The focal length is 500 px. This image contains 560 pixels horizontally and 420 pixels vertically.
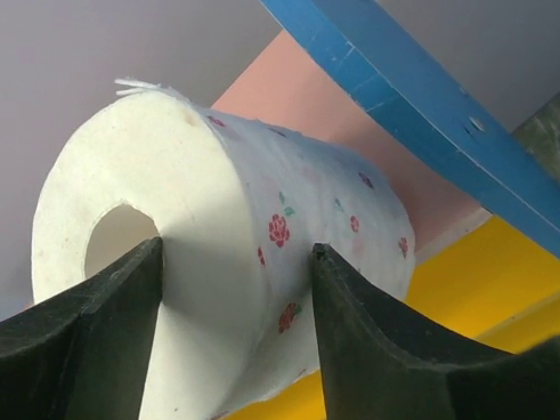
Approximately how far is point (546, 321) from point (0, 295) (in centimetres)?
56.6

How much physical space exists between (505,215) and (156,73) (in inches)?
12.84

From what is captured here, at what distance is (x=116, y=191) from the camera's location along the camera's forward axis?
14.7 cm

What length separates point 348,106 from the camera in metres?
0.273

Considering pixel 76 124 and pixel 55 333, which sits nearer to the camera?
pixel 55 333

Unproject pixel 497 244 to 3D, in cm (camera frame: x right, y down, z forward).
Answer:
(14.0, 2.2, 32.9)

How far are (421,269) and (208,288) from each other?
9.89 inches

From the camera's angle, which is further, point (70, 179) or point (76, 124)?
point (76, 124)

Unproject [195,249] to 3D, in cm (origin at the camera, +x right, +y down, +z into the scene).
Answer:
(-2.4, 1.1, 13.9)

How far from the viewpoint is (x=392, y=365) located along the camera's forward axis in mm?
64

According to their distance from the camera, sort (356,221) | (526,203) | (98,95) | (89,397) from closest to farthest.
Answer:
(89,397) → (356,221) → (526,203) → (98,95)

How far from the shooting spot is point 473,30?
0.520 meters

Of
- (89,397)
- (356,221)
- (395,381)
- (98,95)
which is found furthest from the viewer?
(98,95)

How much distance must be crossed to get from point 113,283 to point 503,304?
10.96 inches

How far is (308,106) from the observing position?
0.980ft

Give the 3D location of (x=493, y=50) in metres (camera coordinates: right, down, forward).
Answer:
(0.233, -0.175, 0.547)

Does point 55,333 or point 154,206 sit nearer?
point 55,333

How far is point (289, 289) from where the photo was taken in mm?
143

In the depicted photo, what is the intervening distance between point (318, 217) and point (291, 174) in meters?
0.018

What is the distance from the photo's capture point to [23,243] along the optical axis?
523 mm

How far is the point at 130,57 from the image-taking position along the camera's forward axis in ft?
1.373

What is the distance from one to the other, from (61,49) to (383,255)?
0.333m

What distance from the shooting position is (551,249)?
0.253 meters
